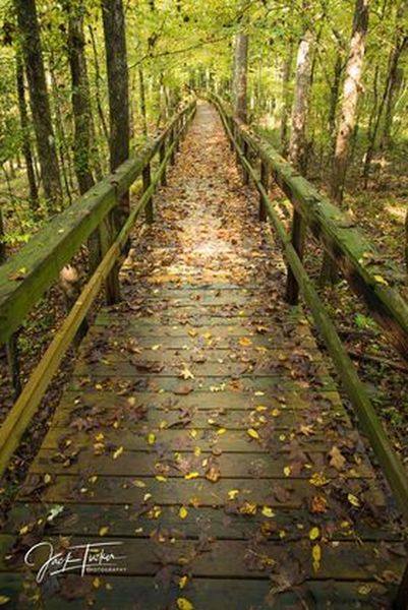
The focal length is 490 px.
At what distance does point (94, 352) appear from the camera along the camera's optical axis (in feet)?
14.4

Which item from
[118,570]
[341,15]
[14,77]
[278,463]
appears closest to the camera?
[118,570]

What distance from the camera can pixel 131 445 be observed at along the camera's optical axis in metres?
3.31

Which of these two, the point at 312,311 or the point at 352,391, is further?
the point at 312,311

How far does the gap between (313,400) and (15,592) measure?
2310 mm

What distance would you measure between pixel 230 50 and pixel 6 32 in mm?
20543

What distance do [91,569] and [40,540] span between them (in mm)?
348

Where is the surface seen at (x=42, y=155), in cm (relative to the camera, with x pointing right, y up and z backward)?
(-240, 223, -723)

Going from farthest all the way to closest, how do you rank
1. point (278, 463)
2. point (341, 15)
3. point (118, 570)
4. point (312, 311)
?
point (341, 15) > point (312, 311) > point (278, 463) > point (118, 570)

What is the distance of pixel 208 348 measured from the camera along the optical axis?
449cm

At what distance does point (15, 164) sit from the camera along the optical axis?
37.4 m

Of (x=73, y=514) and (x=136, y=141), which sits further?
(x=136, y=141)

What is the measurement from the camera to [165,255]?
685 centimetres

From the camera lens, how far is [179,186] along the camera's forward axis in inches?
449

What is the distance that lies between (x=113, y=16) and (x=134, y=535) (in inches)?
268

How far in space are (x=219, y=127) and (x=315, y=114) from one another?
24.5 ft

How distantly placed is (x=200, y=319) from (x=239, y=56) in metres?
14.1

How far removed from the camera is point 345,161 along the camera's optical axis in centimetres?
760

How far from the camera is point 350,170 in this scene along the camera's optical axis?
18.8 meters

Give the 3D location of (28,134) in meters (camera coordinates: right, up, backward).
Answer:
(-3.61, 3.51, -10.05)

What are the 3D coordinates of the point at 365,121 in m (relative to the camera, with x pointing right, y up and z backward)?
(8.34, 9.47, -25.12)

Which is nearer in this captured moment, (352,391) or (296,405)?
(352,391)

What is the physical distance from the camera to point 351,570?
244 centimetres
